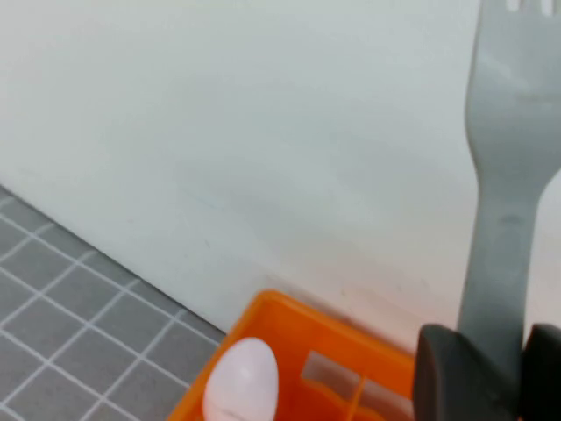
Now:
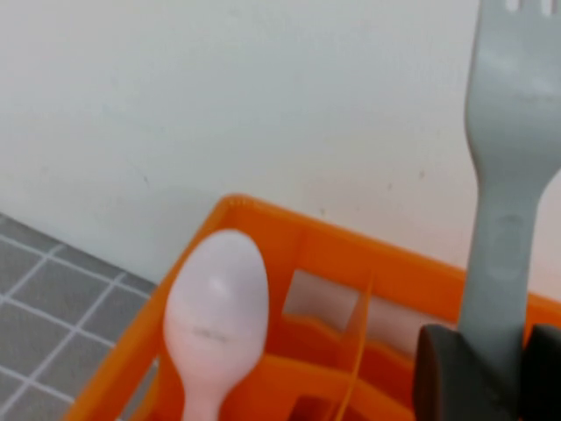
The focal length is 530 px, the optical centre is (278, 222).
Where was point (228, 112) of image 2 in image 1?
[274, 209]
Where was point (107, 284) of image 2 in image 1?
[169, 319]
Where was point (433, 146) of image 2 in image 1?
[435, 263]
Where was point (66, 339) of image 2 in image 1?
[132, 365]
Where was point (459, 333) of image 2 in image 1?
on the gripper
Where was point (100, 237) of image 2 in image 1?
[167, 278]
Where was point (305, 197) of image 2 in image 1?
[331, 281]
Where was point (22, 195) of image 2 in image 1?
[109, 237]
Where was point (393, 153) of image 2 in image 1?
[402, 262]
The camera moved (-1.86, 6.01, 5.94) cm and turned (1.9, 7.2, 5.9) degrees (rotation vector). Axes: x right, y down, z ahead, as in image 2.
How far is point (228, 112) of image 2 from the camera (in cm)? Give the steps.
In image 1: (274, 209)
Lens distortion: small
With the camera's turn undone = (274, 209) rotated by (-1.9, -7.2, -5.9) degrees = (207, 230)
Parallax in y = 230 − 112 = 118 px
Pixels from centre = 230 − 222 = 8 px
Depth = (focal length × move down − pixels from centre × move ahead) / parallax = (530 × 6.01 − 8 × 5.94) / 118 = (3185.3 − 47.52) / 118 = 3137.78 / 118 = 26.6 cm
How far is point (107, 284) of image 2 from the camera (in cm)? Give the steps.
In image 1: (169, 319)
Lens distortion: small
With the camera's turn undone = (169, 319) rotated by (-1.9, -7.2, -5.9) degrees = (109, 356)
Parallax in y = 356 − 284 = 72 px
Pixels from centre = 356 − 222 = 134 px
Depth = (focal length × move down − pixels from centre × move ahead) / parallax = (530 × 6.01 − 134 × 5.94) / 72 = (3185.3 − 795.96) / 72 = 2389.34 / 72 = 33.2 cm
